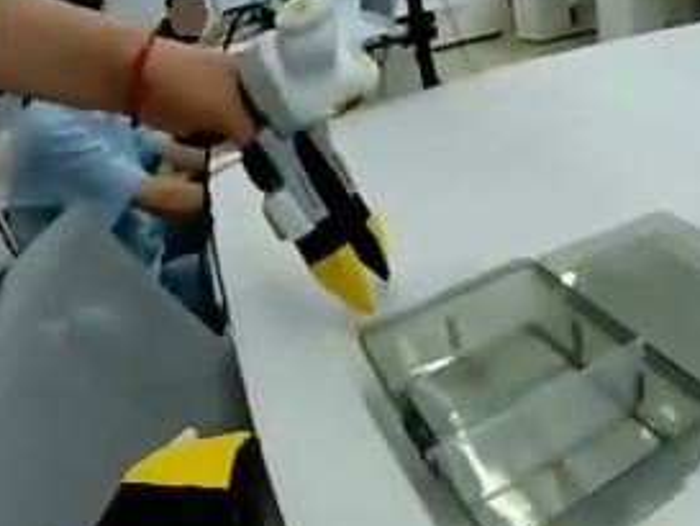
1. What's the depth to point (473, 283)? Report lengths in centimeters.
From the lens, point (473, 283) is about 31.4cm away.
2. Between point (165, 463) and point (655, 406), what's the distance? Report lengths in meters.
Point (165, 463) and point (655, 406) are 0.219m apart.
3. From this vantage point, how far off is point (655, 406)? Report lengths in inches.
Point (655, 406) has a depth from the camera of 9.1in.
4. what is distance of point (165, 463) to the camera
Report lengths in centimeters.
Along the camera's viewing axis, point (165, 463) is 14.8cm out.
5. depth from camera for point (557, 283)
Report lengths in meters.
In this image, the depth of point (557, 283) is roughly 0.296m.
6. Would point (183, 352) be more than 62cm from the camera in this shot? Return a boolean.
false
